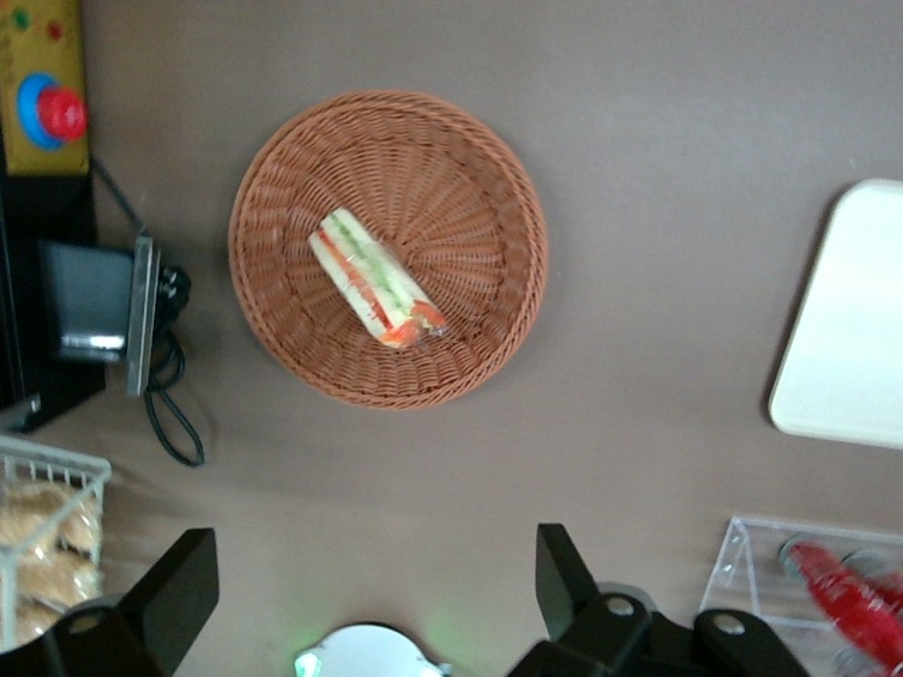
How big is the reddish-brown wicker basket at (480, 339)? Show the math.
Actual size ≈ 29.2 cm
Endpoints: (229, 251), (546, 251)
Size in the image = 546 − 229 = 317 px
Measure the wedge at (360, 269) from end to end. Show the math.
Actual size ≈ 14.6 cm
Endpoints: (322, 222), (418, 339)
Size in the image = √((418 − 322)² + (339 − 222)²) = 151 px
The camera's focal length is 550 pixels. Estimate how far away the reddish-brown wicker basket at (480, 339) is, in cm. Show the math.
Depth = focal length × actual size ÷ size in the image = 550 × 29.2 ÷ 317 = 50.7 cm
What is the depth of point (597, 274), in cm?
55.8
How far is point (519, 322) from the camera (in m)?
0.52
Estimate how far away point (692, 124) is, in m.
0.51
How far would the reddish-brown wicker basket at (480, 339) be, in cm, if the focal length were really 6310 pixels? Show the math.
Depth = focal length × actual size ÷ size in the image = 6310 × 29.2 ÷ 317 = 581.2 cm
